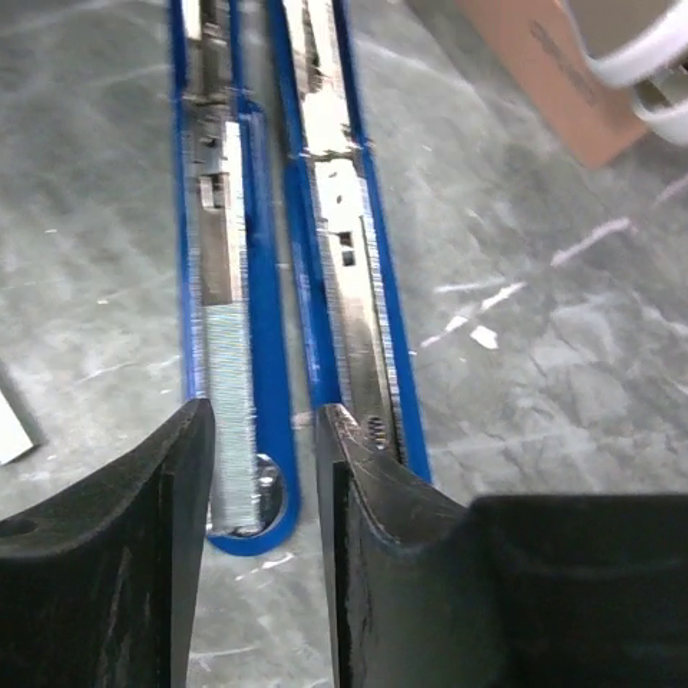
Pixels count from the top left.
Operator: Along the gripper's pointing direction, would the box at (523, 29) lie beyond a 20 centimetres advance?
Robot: no
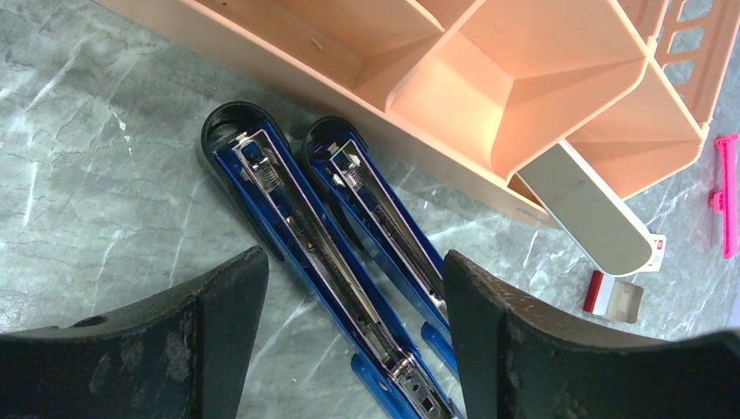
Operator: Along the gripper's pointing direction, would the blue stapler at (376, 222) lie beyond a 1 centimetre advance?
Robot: yes
